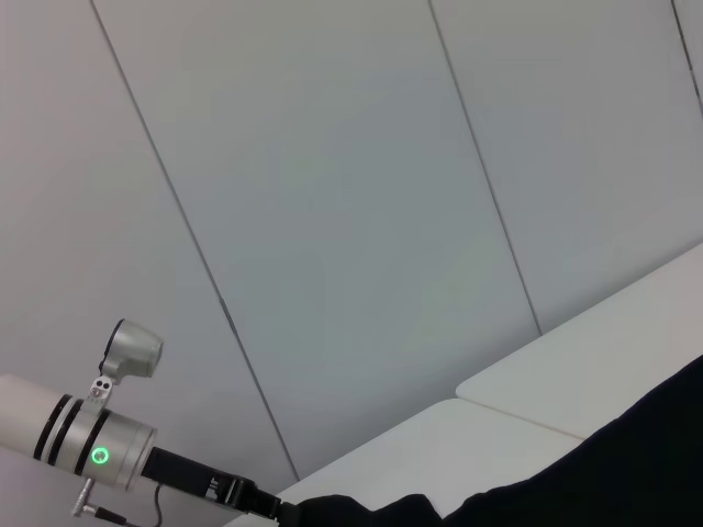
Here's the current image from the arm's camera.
Operator: How far is the spot at pixel (503, 64) from the spot at pixel (18, 343), in inches? Tell me briefly.
Robot: About 27.3 inches apart.
Operator: How much distance separates the camera from the spot at pixel (311, 492), in inches? Answer in a sentence.
Robot: The depth is 29.4 inches.
Operator: Is the spot at pixel (363, 176) or is the spot at pixel (18, 343) the farther one from the camera? Answer in a sentence.
Robot: The spot at pixel (363, 176) is further away.
Operator: Which has the larger distance to the camera, the spot at pixel (571, 378) or the spot at pixel (503, 64)? Tell me briefly.
Robot: The spot at pixel (503, 64), by depth.
Operator: depth from camera for the spot at pixel (221, 367)
(Unit: inches) Tell me briefly.
Robot: Maybe 31.9 inches.
